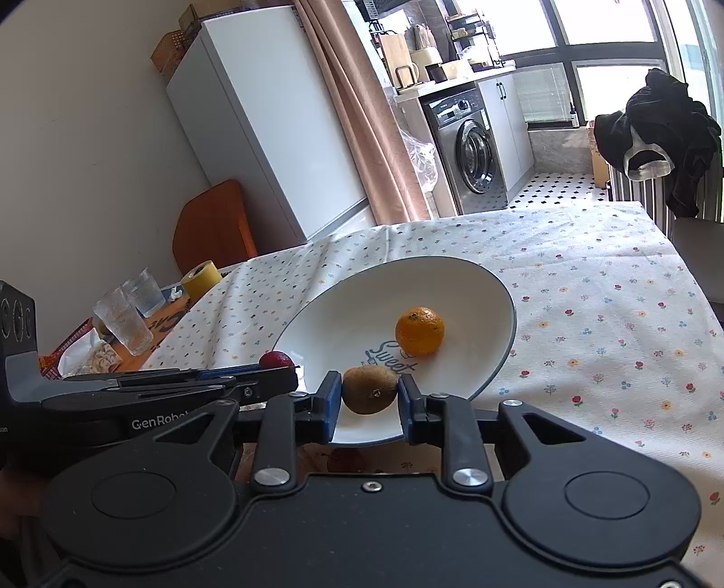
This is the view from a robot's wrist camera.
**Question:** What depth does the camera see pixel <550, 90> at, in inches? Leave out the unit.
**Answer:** 79.4

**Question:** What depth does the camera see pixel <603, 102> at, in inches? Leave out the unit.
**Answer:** 70.4

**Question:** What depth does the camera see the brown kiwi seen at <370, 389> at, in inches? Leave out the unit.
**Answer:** 5.3

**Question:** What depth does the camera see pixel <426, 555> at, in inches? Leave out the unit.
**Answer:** 1.5

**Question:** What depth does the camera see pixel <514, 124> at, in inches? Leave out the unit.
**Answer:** 82.7

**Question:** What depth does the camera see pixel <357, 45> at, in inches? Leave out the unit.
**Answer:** 40.6

